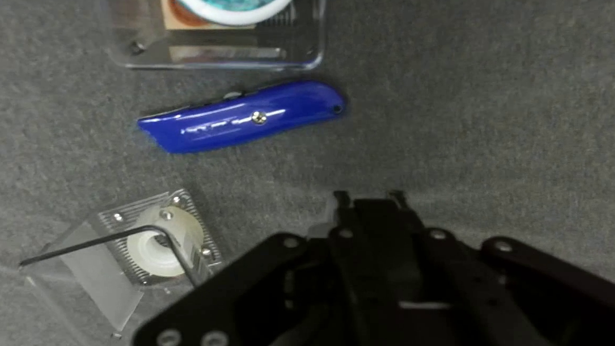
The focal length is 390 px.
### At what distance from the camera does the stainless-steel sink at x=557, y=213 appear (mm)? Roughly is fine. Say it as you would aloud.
not in this picture

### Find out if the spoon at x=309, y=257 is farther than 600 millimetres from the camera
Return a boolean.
not in frame

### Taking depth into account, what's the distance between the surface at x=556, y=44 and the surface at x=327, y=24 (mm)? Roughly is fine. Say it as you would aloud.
one hundred fifty-one millimetres

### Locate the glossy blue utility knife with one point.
x=244, y=116

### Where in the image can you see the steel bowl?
steel bowl not visible

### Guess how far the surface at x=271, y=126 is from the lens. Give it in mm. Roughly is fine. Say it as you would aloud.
two hundred sixty-four millimetres

